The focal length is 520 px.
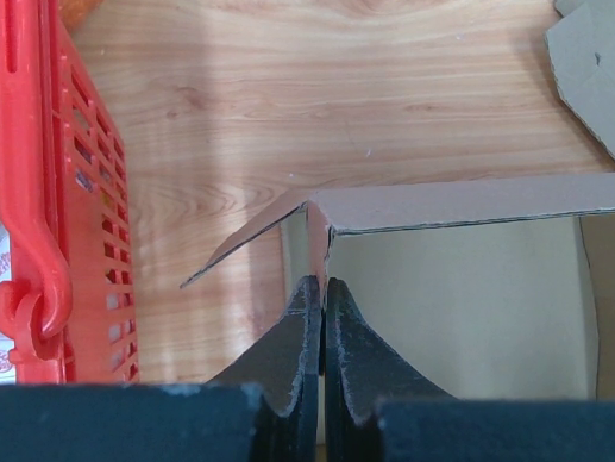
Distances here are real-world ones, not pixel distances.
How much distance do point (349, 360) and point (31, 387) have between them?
0.199ft

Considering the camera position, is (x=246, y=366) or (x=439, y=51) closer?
(x=246, y=366)

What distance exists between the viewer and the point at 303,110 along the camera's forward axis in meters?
0.408

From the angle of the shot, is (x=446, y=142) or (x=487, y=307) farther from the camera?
(x=446, y=142)

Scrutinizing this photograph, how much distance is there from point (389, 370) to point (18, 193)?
12.4 centimetres

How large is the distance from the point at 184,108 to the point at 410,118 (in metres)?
0.179

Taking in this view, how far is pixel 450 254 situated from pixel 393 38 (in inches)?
7.25

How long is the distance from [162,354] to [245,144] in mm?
170

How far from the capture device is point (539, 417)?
32 mm

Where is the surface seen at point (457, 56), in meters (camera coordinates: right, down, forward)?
(0.125, -0.145, 0.422)

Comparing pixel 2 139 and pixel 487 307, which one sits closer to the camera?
pixel 2 139

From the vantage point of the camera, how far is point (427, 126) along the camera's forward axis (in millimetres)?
416

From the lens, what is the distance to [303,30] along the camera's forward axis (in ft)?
1.352

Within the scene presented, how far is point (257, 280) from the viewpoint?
0.397 meters

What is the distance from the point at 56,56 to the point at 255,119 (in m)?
0.236

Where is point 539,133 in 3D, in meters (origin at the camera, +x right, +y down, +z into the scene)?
(0.196, -0.082, 0.424)

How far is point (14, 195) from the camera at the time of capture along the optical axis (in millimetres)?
152

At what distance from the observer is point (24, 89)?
0.507 ft

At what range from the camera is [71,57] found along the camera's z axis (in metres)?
0.239

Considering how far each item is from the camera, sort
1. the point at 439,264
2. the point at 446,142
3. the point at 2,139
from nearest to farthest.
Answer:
the point at 2,139 → the point at 439,264 → the point at 446,142

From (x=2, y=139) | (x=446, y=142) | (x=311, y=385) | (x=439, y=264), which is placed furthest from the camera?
(x=446, y=142)

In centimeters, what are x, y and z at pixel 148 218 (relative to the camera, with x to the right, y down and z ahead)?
(-12.0, -1.0, 39.3)

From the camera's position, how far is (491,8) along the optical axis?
42.7 cm
